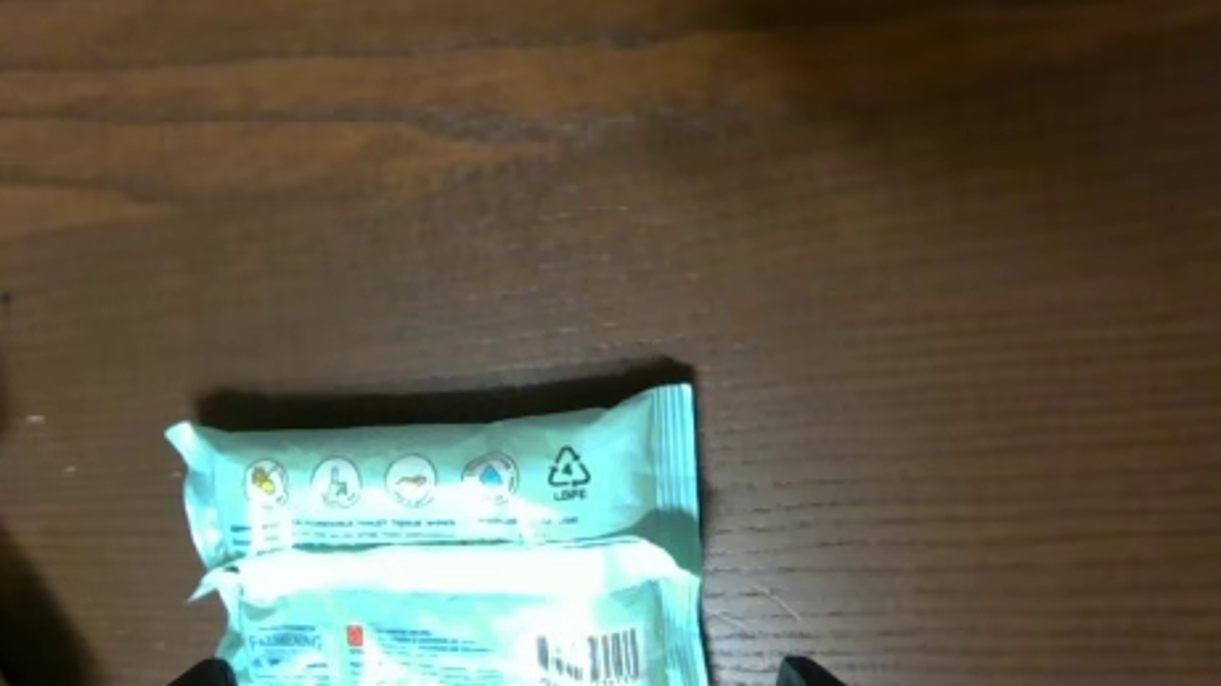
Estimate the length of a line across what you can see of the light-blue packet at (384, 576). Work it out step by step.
True span: about 12.9 cm
Endpoints: (203, 587), (700, 559)
Span in pixels = sqrt((700 - 203)^2 + (587 - 559)^2) = 498 px
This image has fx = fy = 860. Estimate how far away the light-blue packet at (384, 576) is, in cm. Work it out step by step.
Distance from the camera = focal length * true span / span in pixels = 860 * 12.9 / 498 = 22.3 cm
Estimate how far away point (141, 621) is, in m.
0.256
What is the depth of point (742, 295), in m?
0.193
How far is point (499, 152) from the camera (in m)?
0.200
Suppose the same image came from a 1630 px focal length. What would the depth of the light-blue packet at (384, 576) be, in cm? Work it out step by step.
Distance from the camera = focal length * true span / span in pixels = 1630 * 12.9 / 498 = 42.2 cm
